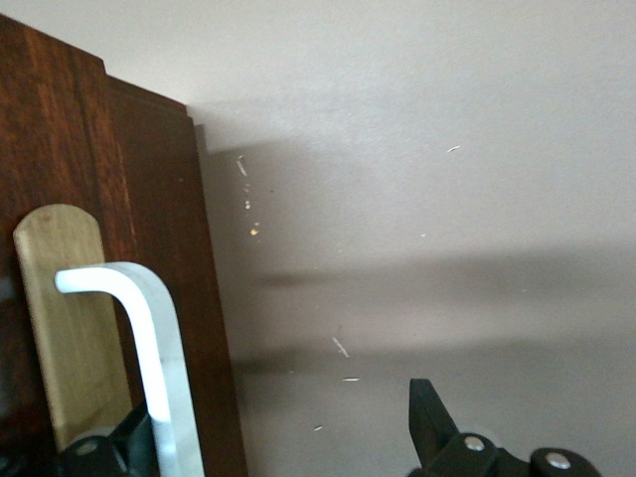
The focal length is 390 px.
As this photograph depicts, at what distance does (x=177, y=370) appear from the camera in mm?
123

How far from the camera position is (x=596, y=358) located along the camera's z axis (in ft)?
0.754

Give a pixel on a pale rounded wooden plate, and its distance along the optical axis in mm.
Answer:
(64, 317), 127 mm

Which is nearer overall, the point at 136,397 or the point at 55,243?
the point at 55,243

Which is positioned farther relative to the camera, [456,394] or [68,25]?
[68,25]

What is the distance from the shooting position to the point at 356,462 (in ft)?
0.911

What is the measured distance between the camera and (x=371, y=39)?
0.235 meters

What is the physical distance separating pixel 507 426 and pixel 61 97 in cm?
29.9

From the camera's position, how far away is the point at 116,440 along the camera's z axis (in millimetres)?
114

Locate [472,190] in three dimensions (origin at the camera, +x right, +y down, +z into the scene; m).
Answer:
(0.092, -0.032, 0.233)

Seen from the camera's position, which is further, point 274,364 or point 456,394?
point 274,364

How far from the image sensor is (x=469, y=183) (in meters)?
0.233

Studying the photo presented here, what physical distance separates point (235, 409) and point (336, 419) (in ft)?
0.244

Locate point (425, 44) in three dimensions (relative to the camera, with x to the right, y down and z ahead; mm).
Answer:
(62, -118, 228)

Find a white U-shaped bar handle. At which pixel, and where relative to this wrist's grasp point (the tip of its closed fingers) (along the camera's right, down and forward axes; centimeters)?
(148, 349), offset (-4.2, -3.0, -4.8)

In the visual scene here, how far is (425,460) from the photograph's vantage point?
124mm

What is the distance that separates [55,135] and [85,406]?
98mm

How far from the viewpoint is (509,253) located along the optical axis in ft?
0.766

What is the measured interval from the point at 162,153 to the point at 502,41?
0.682 feet
